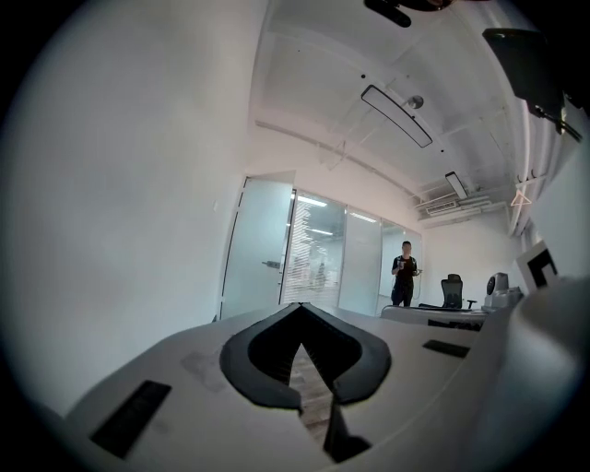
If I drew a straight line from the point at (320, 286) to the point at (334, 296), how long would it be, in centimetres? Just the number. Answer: 35.5
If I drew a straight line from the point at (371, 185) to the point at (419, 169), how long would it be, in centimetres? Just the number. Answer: 122.5
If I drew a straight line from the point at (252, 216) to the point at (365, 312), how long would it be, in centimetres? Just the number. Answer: 284.2
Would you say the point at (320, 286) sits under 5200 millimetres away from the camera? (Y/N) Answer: Y
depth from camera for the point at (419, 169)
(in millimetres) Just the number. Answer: 2395
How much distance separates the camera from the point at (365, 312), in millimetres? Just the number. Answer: 2510
